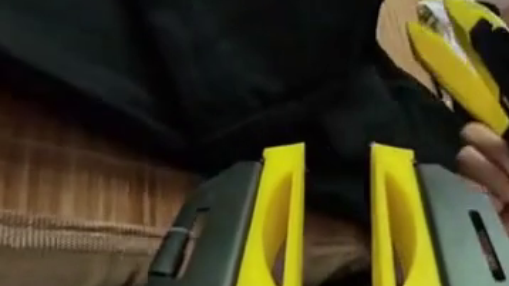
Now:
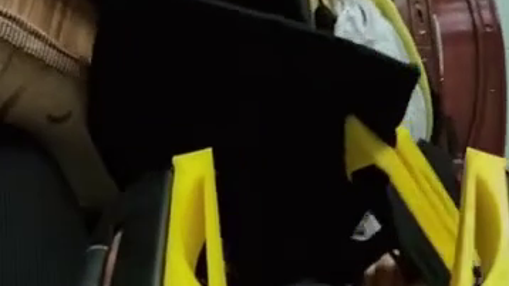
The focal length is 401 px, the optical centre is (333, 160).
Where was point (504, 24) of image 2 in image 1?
out of view
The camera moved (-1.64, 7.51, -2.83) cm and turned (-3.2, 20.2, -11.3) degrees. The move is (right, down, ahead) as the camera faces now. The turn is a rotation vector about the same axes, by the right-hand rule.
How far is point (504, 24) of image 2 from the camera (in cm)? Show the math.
In image 1: out of view, so can't triangulate
Depth ≈ 200.6 cm
